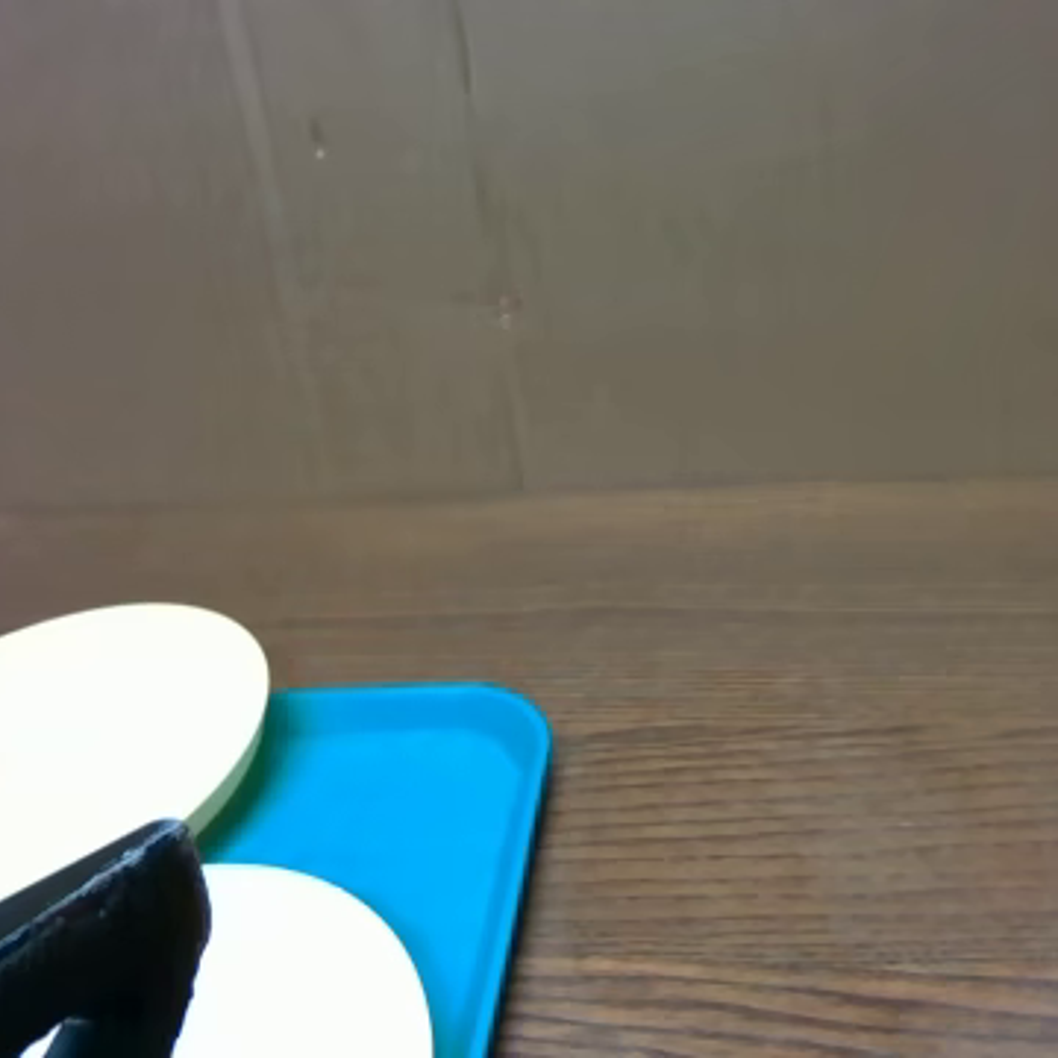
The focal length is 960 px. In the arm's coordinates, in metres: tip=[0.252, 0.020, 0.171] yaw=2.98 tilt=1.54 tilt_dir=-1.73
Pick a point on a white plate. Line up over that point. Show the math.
White plate: pixel (298, 971)
Where the gripper would land: below the picture
Error right in the picture ≈ -0.127 m
Error up in the picture ≈ 0.131 m
Picture right, in the arm's axes = (cos(yaw), sin(yaw)) = (cos(2.98), sin(2.98)) = (-0.987, 0.161)
Picture up, in the arm's axes = (-sin(yaw), cos(yaw)) = (-0.161, -0.987)
Move = error right × picture right + error up × picture up = -0.127 × (-0.987, 0.161) + 0.131 × (-0.161, -0.987) = (0.104, -0.150) m
Target = tip + move = (0.252, 0.020) + (0.104, -0.150) = (0.356, -0.130) m
Length of the move = √(0.104² + (-0.150)²) = 0.183 m
Lined up before the move (within 0.02 m)? 0.183 ≥ 0.02, so no
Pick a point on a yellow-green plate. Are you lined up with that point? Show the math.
Yellow-green plate: pixel (4, 777)
Where the gripper would land: below the picture
Error right in the picture ≈ -0.287 m
Error up in the picture ≈ 0.233 m
Picture right, in the arm's axes = (cos(yaw), sin(yaw)) = (cos(2.98), sin(2.98)) = (-0.987, 0.161)
Picture up, in the arm's axes = (-sin(yaw), cos(yaw)) = (-0.161, -0.987)
Move = error right × picture right + error up × picture up = -0.287 × (-0.987, 0.161) + 0.233 × (-0.161, -0.987) = (0.246, -0.276) m
Target = tip + move = (0.252, 0.020) + (0.246, -0.276) = (0.498, -0.256) m
Length of the move = √(0.246² + (-0.276)²) = 0.370 m
Lined up (within 0.02 m)? 0.370 ≥ 0.02, so no
